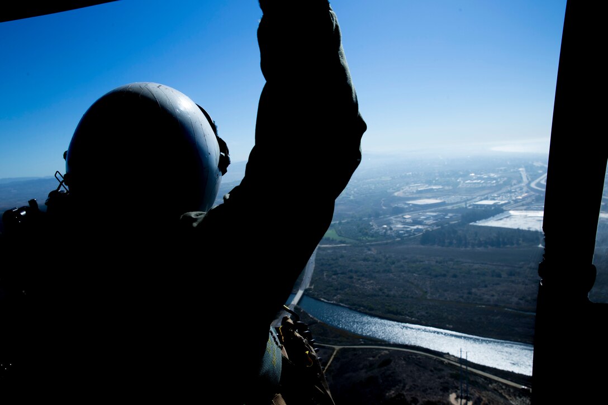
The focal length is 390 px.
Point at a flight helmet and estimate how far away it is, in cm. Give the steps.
Position in the image: (145, 153)
Edges: (67, 150), (227, 156)
Size in pixels = √((227 - 67)² + (156 - 150)²) = 160 px
Real size ≈ 26.0 cm
Distance from the camera = focal length × real size / size in pixels = 390 × 26.0 / 160 = 63.4 cm
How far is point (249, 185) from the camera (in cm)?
53.8
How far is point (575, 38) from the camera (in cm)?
54.6
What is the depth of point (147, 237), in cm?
58.4
